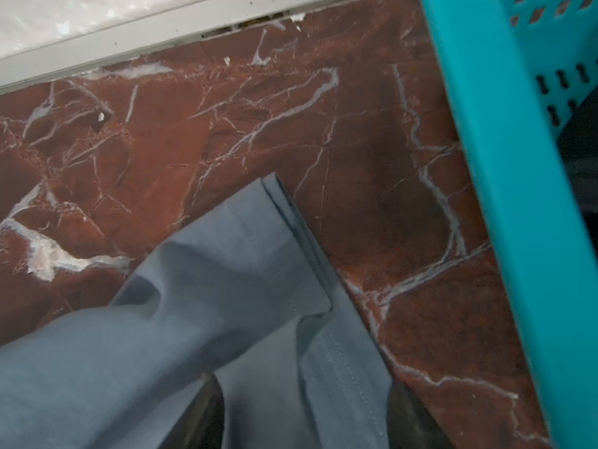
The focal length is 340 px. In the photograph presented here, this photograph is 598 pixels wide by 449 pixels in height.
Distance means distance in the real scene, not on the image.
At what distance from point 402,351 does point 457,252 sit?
4.9cm

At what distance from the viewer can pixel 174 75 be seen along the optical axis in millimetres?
194

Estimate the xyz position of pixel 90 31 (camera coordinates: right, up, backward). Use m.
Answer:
(-0.145, 0.126, -0.233)

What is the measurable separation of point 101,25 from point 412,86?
0.694ft

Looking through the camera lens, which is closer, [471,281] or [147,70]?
[471,281]

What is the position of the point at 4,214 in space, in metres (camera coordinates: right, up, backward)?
(-0.172, 0.006, -0.203)

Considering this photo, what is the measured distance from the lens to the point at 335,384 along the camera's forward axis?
0.16 m

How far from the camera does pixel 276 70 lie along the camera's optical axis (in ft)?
0.60

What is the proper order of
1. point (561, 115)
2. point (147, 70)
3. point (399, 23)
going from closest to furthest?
point (561, 115) < point (399, 23) < point (147, 70)

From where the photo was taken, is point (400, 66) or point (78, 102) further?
point (78, 102)

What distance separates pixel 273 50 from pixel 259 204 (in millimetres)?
83

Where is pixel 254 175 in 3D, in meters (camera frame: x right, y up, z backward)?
(-0.023, 0.024, -0.180)

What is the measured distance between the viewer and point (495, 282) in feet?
0.51

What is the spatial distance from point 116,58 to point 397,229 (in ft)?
0.69

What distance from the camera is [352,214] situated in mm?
169

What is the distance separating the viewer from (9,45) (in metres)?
0.23

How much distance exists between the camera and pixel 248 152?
7.15 inches

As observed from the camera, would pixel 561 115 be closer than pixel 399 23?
Yes

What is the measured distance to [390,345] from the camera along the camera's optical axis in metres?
0.16

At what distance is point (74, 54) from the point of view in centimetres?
23.1

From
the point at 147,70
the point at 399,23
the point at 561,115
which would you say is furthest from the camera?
the point at 147,70

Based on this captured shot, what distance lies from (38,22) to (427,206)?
0.871ft

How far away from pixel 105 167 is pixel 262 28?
0.12 m
